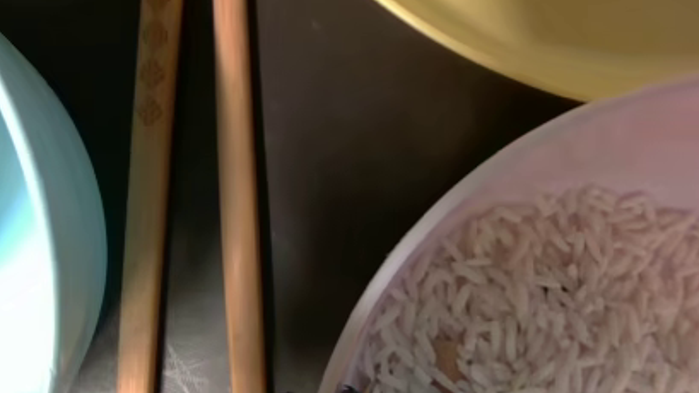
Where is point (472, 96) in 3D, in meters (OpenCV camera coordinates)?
(0.025, -0.020, 0.116)

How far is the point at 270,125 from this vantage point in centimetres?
11.4

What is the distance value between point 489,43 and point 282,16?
0.133 feet

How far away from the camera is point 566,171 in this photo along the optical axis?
0.110 meters

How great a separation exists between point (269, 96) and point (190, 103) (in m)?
0.016

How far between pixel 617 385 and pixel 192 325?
91mm

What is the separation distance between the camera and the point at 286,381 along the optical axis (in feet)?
0.385

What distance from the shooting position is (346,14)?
11.4cm

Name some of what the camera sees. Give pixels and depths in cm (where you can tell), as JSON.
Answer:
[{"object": "white bowl", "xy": [486, 190]}, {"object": "light blue bowl", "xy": [24, 275], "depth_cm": 10.8}, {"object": "wooden chopsticks", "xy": [154, 190], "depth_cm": 11.0}]

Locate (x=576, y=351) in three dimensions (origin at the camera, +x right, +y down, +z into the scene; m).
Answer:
(0.047, 0.032, 0.116)

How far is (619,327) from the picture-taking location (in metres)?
0.117

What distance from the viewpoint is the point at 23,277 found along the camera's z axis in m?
0.108

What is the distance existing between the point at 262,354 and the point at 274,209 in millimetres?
31

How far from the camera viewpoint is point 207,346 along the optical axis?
11.6 centimetres

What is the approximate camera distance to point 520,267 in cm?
11.5
